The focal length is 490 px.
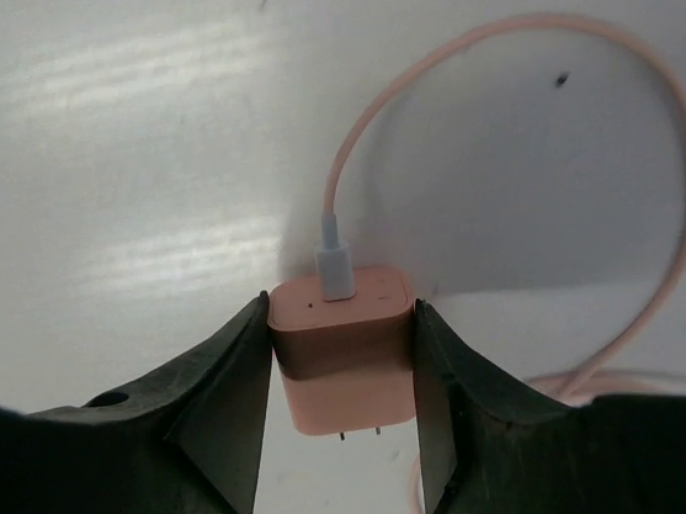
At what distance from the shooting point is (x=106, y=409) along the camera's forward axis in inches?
2.70

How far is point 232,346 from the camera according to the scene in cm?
10.5

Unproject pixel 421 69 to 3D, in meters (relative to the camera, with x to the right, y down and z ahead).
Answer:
(0.021, -0.049, 0.124)

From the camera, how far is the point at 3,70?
0.433 ft

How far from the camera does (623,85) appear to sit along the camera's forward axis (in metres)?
0.12

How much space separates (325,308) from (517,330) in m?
0.07

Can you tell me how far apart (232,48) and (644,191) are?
0.12 metres

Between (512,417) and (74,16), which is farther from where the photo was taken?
(74,16)

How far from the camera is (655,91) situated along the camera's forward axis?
0.402 ft

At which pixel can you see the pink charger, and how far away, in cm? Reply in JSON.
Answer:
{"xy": [341, 377], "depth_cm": 14.0}

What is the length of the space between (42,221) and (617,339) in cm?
19.1

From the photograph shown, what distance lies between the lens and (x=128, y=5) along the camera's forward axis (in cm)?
12.2

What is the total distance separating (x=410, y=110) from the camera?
0.425 feet

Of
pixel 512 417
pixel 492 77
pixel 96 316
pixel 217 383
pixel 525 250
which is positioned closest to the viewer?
pixel 512 417

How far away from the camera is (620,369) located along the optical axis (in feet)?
0.54

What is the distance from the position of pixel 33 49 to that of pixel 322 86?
7.7cm

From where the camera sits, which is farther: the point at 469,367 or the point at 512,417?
the point at 469,367

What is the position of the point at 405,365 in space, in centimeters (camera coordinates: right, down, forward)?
(1.8, 3.1, 13.9)
